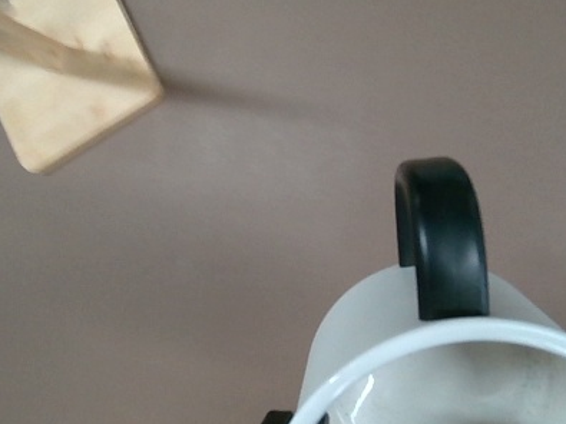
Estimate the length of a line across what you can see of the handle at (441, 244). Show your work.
Actual size: about 3.5 cm
Endpoints: (433, 158), (448, 319)
Size in pixels = sqrt((448 - 433)^2 + (319 - 158)^2) = 162 px
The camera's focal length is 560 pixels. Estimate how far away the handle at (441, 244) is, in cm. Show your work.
Depth = focal length * actual size / size in pixels = 560 * 3.5 / 162 = 12.1 cm
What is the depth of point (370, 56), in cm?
46.5
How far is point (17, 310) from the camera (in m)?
0.551
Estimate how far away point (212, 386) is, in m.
0.509
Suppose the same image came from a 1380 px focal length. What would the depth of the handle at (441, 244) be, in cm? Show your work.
Depth = focal length * actual size / size in pixels = 1380 * 3.5 / 162 = 29.8 cm
